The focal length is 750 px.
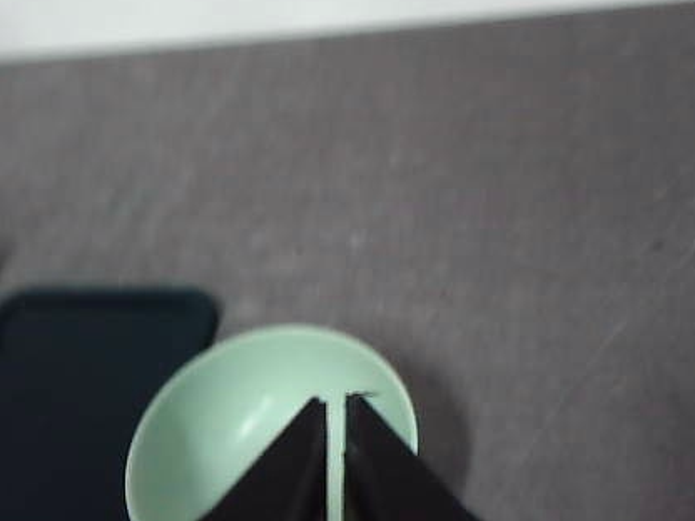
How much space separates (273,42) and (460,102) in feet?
0.715

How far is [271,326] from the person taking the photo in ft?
1.555

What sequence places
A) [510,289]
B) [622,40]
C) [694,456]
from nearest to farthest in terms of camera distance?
[694,456] → [510,289] → [622,40]

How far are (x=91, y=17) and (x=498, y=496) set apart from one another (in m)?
0.615

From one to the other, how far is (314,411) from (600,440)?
305mm

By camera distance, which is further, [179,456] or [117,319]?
[117,319]

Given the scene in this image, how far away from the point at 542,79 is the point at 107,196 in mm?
358

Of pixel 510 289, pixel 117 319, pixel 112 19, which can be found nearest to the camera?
pixel 510 289

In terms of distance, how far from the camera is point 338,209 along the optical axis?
537mm

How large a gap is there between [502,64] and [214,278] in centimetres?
30.4

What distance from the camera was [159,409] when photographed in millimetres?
379

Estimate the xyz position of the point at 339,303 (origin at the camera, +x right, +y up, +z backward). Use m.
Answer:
(-0.005, -0.027, -0.478)

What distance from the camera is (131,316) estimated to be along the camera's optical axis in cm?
49.3

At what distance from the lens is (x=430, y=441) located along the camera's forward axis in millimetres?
402

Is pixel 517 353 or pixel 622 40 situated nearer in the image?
pixel 517 353

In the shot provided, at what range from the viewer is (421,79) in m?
0.633

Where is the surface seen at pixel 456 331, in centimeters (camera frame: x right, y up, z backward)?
(6.4, -4.2, -44.8)

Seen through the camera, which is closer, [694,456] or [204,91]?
[694,456]

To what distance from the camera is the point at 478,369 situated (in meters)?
0.427

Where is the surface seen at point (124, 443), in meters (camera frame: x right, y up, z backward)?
(-0.126, -0.103, -0.428)

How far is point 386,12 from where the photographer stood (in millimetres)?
695

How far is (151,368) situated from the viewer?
46.1 centimetres
